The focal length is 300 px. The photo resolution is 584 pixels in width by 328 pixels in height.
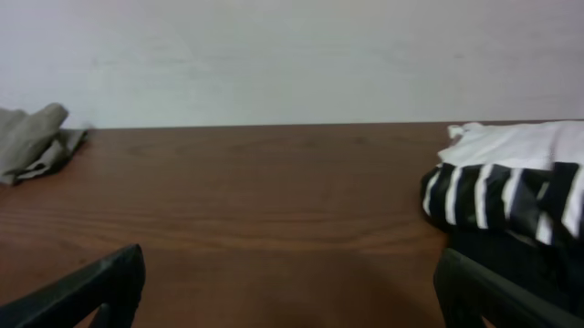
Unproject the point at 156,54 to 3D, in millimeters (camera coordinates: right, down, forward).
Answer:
(-255, -209, 567)

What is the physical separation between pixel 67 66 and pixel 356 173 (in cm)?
60.1

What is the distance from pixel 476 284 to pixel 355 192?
338mm

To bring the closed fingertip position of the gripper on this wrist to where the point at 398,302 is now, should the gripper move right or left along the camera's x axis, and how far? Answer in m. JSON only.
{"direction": "right", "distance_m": 0.099}

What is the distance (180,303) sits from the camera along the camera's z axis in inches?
10.81

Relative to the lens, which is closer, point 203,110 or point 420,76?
point 420,76

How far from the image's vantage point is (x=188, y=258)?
32.3 cm

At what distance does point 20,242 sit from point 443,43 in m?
0.701

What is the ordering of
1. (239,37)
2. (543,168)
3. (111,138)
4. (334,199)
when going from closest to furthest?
(543,168), (334,199), (239,37), (111,138)

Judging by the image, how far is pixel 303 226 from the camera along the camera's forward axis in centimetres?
35.7

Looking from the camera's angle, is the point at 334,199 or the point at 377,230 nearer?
the point at 377,230

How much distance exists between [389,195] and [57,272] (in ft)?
1.309

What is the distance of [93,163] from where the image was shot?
20.46 inches

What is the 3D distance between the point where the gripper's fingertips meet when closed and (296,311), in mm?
195

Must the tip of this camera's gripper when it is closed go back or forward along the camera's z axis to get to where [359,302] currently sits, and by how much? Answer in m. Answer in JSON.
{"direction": "forward", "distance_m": 0.173}

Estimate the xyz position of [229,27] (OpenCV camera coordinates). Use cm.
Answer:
(-10.9, -24.6, 53.7)

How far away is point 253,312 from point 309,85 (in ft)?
1.412

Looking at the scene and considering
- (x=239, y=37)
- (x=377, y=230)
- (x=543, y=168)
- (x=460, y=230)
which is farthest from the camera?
(x=239, y=37)

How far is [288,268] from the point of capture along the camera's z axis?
304 millimetres

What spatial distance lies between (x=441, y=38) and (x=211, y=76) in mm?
432

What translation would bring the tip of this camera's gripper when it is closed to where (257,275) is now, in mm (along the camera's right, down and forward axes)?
(-31, 79, 203)

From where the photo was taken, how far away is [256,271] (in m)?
0.303

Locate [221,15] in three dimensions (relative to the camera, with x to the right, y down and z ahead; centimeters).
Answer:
(-12.2, -26.3, 52.8)

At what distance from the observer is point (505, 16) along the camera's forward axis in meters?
0.504

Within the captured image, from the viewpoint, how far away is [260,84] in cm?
58.4

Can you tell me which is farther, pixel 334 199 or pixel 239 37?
pixel 239 37

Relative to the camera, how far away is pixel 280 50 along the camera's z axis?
1.806 ft
